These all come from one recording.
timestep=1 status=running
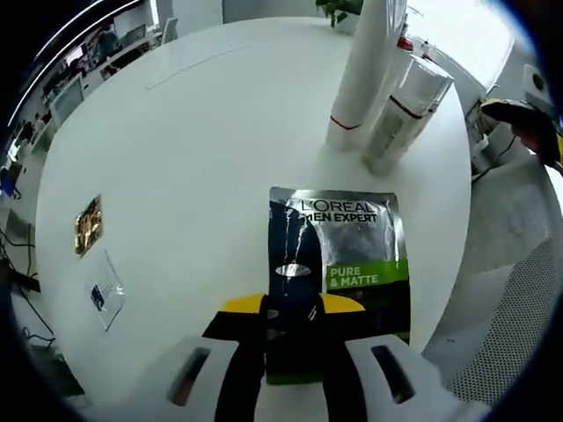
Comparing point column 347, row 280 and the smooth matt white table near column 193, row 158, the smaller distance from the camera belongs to point column 347, row 280.
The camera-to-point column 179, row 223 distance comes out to 0.139 meters.
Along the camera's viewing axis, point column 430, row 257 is 0.138 meters out.
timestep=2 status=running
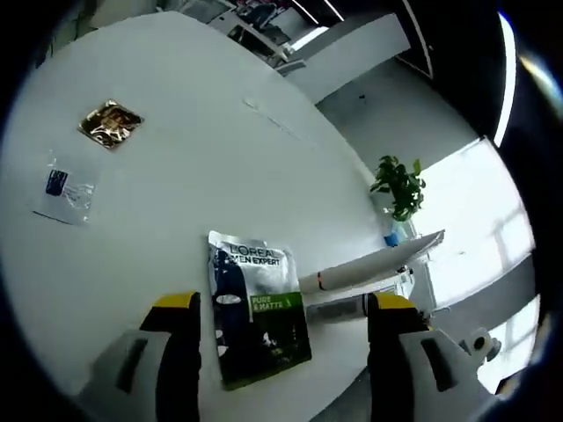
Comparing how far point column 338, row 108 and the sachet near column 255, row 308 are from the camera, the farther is point column 338, row 108.
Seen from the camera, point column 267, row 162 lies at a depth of 0.308 meters.
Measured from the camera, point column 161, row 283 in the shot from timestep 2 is 0.115 meters away.
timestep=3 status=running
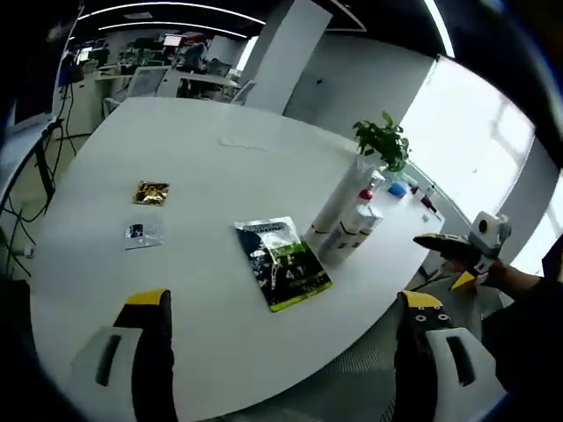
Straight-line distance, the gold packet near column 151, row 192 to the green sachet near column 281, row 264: 0.261 meters.
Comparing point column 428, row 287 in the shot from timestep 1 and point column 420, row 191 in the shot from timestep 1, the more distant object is point column 420, row 191 in the shot from timestep 1.
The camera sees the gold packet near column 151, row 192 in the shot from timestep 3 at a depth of 0.272 meters.
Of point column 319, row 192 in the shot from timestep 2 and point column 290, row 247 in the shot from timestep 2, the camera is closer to point column 290, row 247 in the shot from timestep 2.
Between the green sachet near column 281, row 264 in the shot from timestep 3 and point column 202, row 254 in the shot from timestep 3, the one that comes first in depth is point column 202, row 254 in the shot from timestep 3.
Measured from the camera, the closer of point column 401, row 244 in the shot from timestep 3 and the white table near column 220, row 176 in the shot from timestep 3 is the white table near column 220, row 176 in the shot from timestep 3.
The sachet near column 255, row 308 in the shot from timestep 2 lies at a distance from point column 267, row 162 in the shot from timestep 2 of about 0.229 meters.
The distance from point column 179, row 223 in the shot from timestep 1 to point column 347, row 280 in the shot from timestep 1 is 0.141 meters.
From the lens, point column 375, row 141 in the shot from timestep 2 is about 2.491 meters away.
